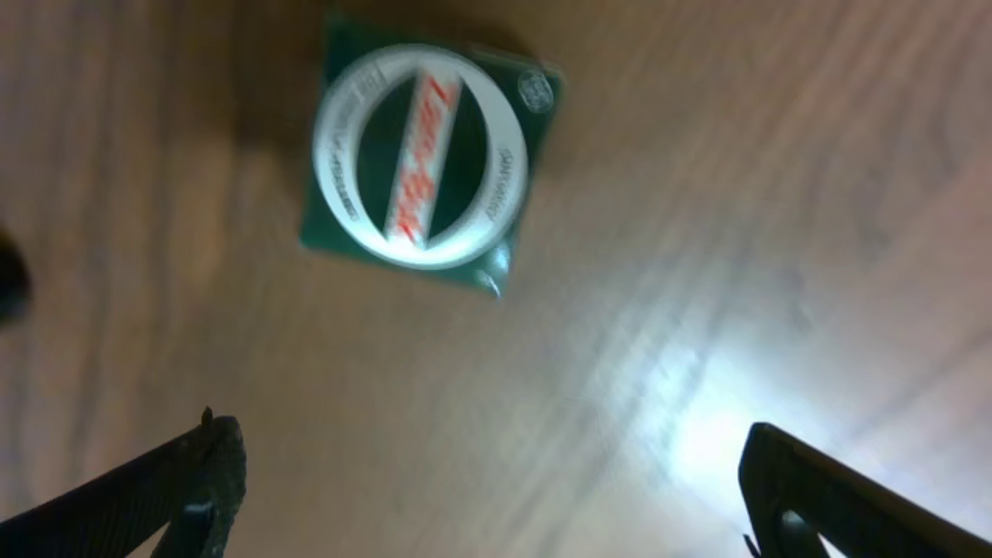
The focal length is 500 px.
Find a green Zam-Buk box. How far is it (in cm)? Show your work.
Position in the image: (436, 113)
Edges: (392, 266), (447, 48)
Apparent size = sqrt((447 - 392)^2 + (266 - 48)^2) = 225 px
Actual size: about 5.9 cm
Depth = focal length * actual size / apparent size = 500 * 5.9 / 225 = 13.1 cm
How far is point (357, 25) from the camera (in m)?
0.13
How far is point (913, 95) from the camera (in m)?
0.15
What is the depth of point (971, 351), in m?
0.17
